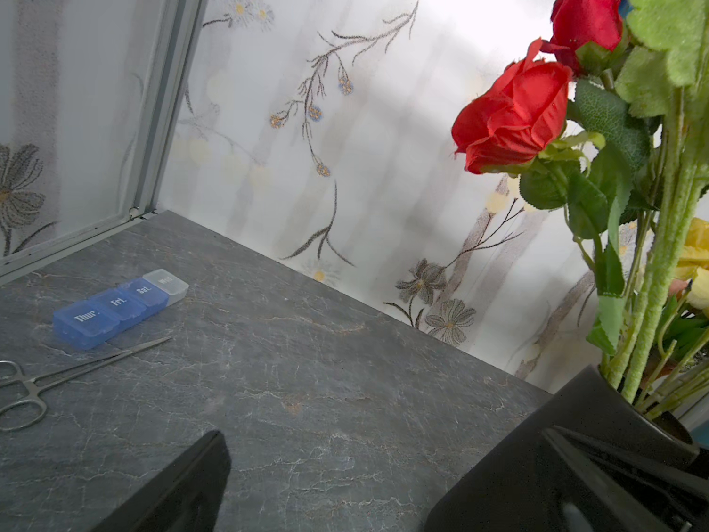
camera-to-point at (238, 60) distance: 48.7 centimetres
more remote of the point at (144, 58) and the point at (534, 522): the point at (144, 58)
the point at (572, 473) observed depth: 7.2 centimetres
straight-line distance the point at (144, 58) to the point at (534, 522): 61.4 centimetres
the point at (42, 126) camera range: 35.2 centimetres
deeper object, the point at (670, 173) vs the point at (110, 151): the point at (110, 151)
